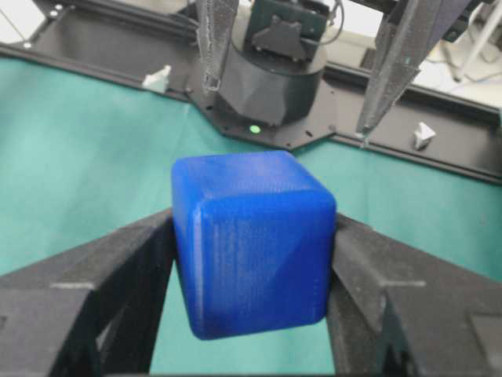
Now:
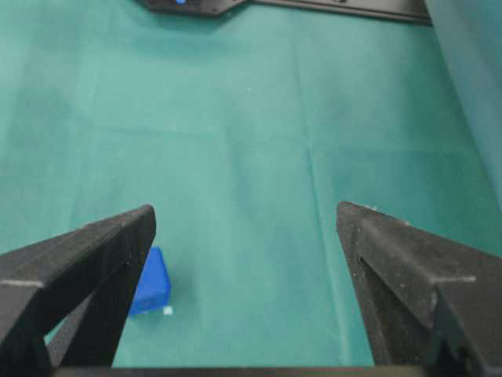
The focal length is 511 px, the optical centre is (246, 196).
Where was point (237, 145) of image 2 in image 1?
hidden
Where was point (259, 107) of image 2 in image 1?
hidden
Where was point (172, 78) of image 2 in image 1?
hidden
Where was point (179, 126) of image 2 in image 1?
hidden
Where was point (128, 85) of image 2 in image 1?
hidden
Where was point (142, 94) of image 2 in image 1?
hidden
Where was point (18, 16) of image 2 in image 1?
[89, 123]
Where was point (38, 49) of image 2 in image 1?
[102, 161]
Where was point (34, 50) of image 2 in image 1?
[98, 162]
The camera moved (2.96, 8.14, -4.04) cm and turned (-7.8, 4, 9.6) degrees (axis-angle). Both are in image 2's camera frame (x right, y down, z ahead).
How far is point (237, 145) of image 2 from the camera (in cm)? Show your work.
Match in image 1: hidden, so can't triangulate
Estimated depth ≈ 54.3 cm
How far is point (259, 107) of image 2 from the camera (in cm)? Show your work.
Match in image 1: hidden, so can't triangulate
Estimated depth ≈ 57.4 cm
